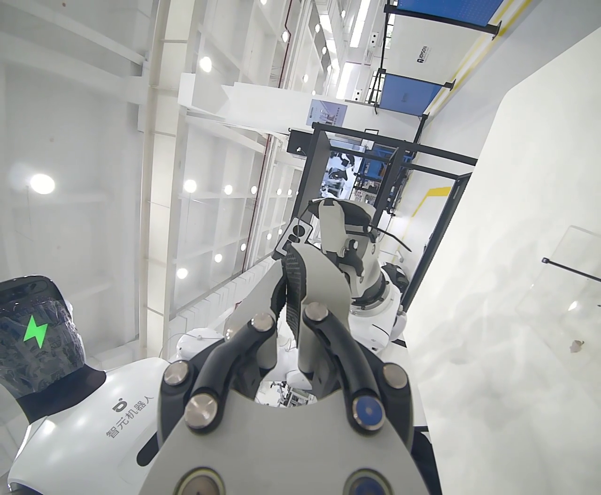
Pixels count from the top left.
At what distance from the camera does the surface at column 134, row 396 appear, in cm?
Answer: ~35.6 cm
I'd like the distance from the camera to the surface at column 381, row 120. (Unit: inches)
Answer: ~148.7 in
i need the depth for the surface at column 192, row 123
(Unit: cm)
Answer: ~310.5 cm
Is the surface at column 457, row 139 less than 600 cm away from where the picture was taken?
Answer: yep
